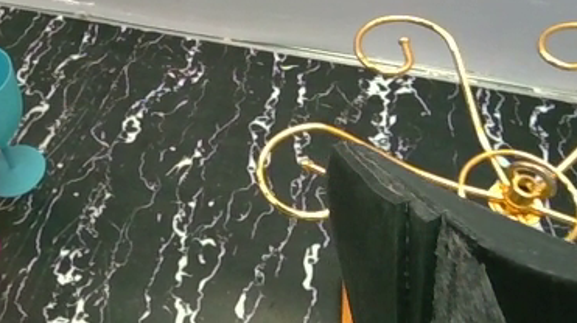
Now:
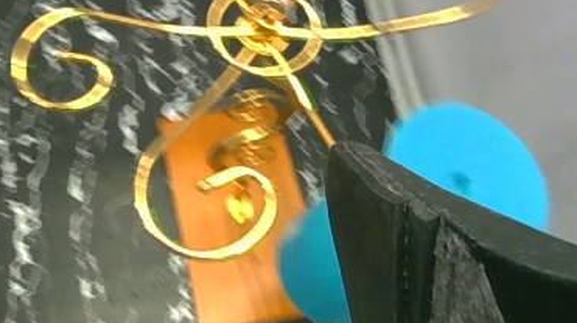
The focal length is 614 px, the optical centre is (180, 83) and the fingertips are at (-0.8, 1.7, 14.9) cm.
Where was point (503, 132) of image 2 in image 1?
out of view
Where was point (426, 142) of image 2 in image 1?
out of view
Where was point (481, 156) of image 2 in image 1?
out of view
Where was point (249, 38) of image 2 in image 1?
[498, 200]
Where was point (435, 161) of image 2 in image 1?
out of view
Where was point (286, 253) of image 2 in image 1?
out of view
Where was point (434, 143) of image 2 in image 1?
out of view
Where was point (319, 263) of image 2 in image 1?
out of view
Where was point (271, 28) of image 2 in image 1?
[529, 202]
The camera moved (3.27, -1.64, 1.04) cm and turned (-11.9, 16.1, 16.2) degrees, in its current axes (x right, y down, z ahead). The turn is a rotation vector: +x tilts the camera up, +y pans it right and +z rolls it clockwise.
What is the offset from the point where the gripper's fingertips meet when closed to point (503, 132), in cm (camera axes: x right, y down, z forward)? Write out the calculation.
In image 1: out of view, so can't triangulate
Estimated depth ≈ 27.8 cm
Right of the camera ≈ 14.8 cm
Down from the camera ≈ 2.3 cm
Offset = (right, down, depth) - fingertips = (14.8, 2.3, 27.8) - (-0.8, 1.7, 14.9) = (15.6, 0.6, 12.9) cm
Would closing now pinch that exact spot? no
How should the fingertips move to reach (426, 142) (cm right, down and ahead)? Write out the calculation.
In image 1: out of view, so can't triangulate
Estimated depth ≈ 27.3 cm
Right of the camera = (x - centre x) · depth / focal length = (426 - 180) · 27.3 / 614 = 10.9 cm
Down from the camera = (y - centre y) · depth / focal length = (142 - 83) · 27.3 / 614 = 2.6 cm
Offset = (right, down, depth) - fingertips = (10.9, 2.6, 27.3) - (-0.8, 1.7, 14.9) = (11.7, 0.9, 12.4) cm
Would closing now pinch that exact spot? no
